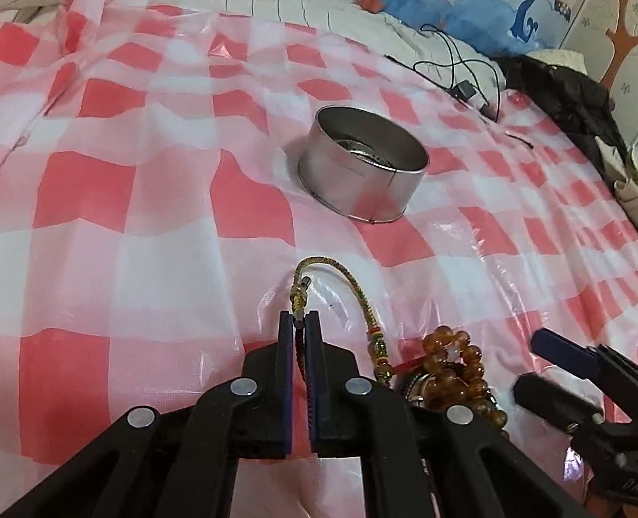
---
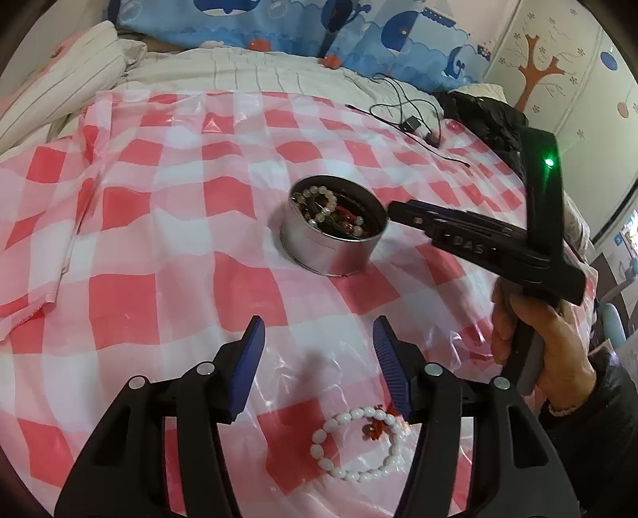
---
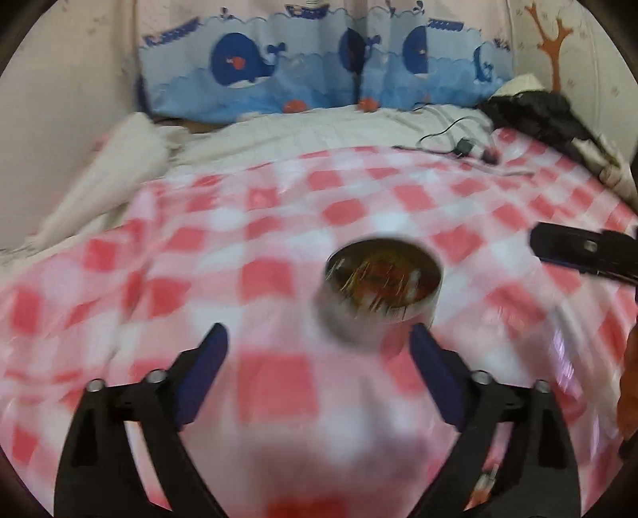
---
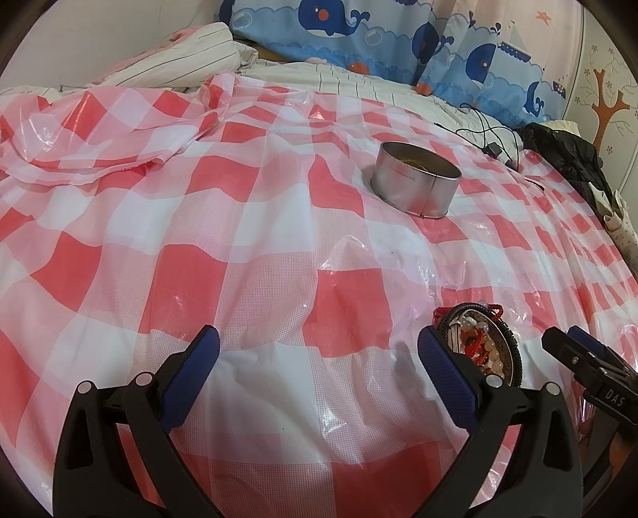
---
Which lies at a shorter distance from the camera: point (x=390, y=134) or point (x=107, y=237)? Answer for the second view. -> point (x=107, y=237)
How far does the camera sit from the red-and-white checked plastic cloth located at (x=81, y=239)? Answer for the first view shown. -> 12.5 cm
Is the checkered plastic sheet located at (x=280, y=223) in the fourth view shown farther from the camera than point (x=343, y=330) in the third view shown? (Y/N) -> N
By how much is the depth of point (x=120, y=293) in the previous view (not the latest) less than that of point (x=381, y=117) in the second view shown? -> 38.1 cm
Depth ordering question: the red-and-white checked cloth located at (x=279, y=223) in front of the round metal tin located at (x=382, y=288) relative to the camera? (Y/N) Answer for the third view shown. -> N
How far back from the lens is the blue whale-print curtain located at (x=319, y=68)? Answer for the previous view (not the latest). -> 73.8 cm
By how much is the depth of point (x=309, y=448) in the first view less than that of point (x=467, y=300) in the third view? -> 7.2 cm
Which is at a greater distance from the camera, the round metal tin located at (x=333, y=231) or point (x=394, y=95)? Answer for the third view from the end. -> point (x=394, y=95)
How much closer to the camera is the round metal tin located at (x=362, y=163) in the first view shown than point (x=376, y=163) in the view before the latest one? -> 22.5 cm
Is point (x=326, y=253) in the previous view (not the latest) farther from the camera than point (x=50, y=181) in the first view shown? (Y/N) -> Y
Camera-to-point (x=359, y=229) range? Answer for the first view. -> 23.1 cm
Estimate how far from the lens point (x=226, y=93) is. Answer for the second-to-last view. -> 65.9 cm
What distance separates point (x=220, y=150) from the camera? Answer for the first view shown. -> 17.3 cm
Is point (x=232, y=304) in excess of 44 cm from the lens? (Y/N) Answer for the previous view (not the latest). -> N
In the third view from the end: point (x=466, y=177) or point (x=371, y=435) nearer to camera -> point (x=371, y=435)
